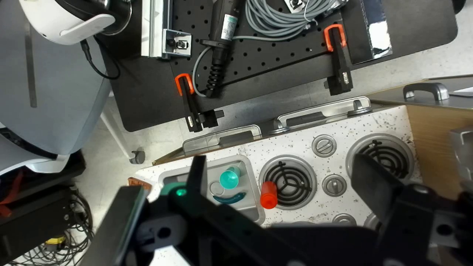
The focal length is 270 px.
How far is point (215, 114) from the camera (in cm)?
60.9
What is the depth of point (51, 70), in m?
0.874
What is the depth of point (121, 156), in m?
1.428
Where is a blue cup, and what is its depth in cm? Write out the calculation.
Position in the image: (230, 176)
Edge pixels: (227, 189), (232, 166)
Span in the image = √((232 − 227)² + (189 − 166)²) = 24 px
True span ≈ 5.7 cm
Depth = focal length × true span ÷ span in the image = 270 × 5.7 ÷ 24 = 64.1 cm
